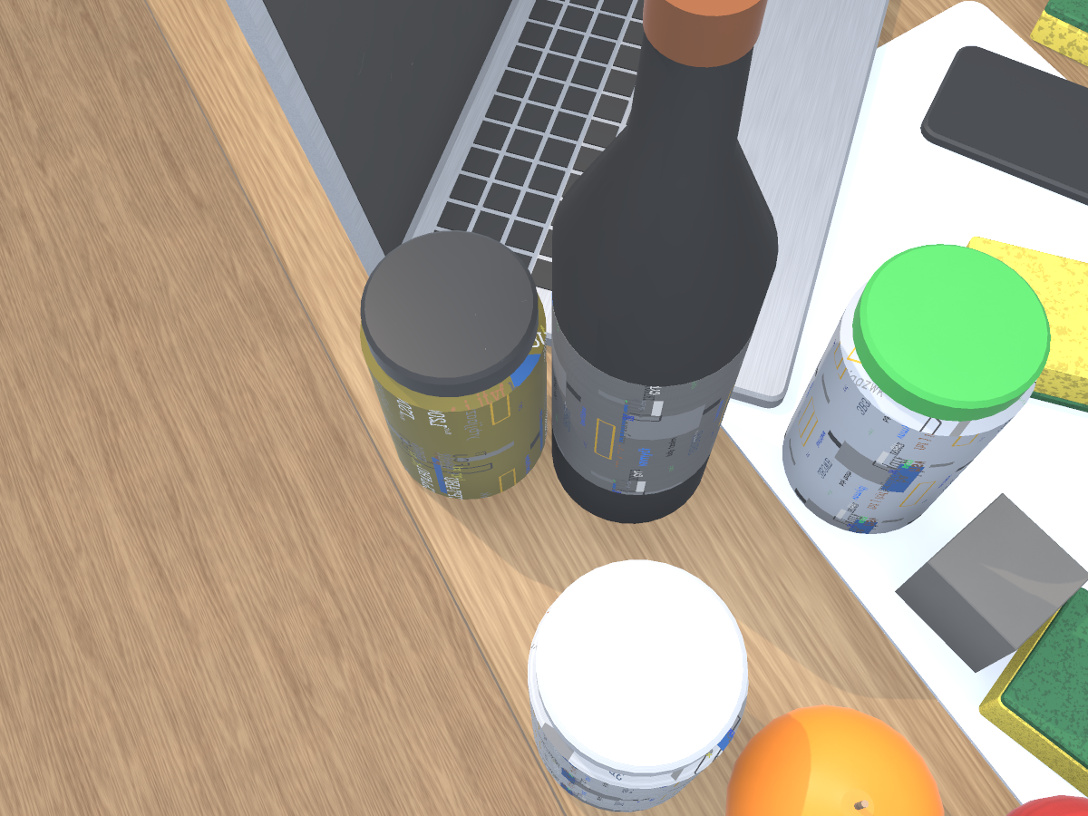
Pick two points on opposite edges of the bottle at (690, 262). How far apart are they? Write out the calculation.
Actual span ≈ 7.3 cm
Edges: (552, 262), (776, 262)
Apparent span = 776 − 552 = 224 px
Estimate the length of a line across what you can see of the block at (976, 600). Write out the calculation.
Actual span ≈ 6.6 cm
Edges: (939, 637), (1045, 533)
Apparent span = √((1045 − 939)² + (637 − 533)²) = 148 px
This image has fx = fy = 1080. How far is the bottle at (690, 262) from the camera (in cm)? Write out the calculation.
Depth = focal length × actual span / apparent span = 1080 × 7.3 / 224 = 35.2 cm
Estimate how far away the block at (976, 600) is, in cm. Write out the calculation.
Depth = focal length × actual span / apparent span = 1080 × 6.6 / 148 = 48.2 cm
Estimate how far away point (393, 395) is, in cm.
43.0
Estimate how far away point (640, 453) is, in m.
0.437
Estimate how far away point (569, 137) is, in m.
0.594
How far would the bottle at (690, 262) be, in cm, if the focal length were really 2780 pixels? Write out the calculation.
Depth = focal length × actual span / apparent span = 2780 × 7.3 / 224 = 90.6 cm
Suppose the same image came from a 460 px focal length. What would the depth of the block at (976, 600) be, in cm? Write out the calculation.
Depth = focal length × actual span / apparent span = 460 × 6.6 / 148 = 20.5 cm
